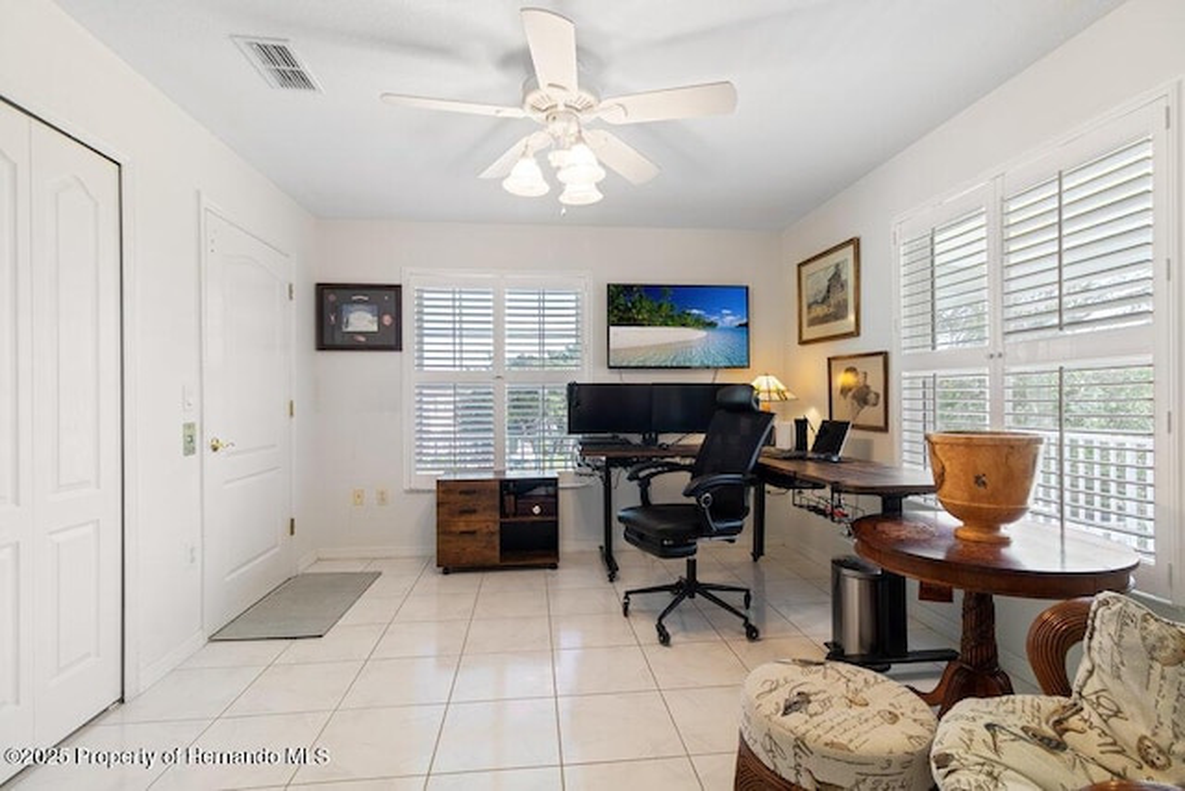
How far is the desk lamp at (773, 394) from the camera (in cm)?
355.8
